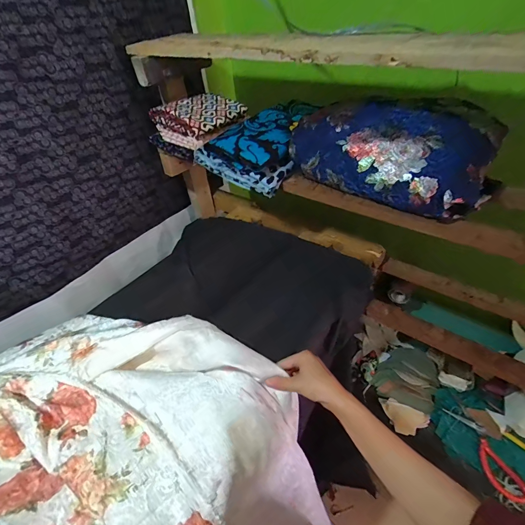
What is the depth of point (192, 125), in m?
0.734
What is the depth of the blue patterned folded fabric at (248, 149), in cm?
70.5
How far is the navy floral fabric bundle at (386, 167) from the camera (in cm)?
57.5
